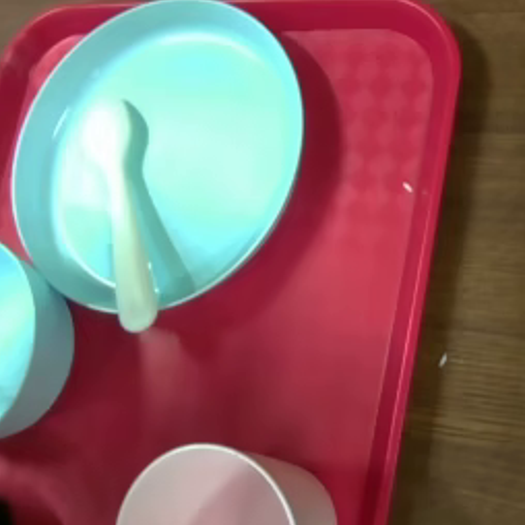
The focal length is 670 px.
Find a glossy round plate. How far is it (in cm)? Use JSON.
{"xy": [180, 56], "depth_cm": 39.7}
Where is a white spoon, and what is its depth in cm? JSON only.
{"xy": [108, 122], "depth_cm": 40.0}
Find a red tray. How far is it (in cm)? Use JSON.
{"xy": [269, 368], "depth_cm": 34.1}
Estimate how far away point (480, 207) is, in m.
0.326
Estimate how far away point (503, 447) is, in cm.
30.0
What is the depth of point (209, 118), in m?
0.382
